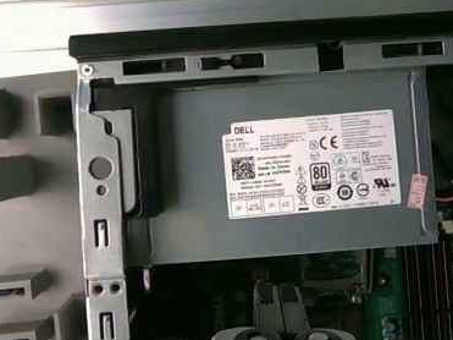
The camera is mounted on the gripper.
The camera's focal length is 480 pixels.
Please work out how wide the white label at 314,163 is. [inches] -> 1.6 in
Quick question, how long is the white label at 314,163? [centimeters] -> 7.7 cm
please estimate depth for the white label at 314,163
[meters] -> 0.216 m
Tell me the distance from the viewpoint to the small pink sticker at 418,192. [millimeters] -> 216 mm
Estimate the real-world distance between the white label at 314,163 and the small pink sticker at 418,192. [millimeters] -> 49 mm
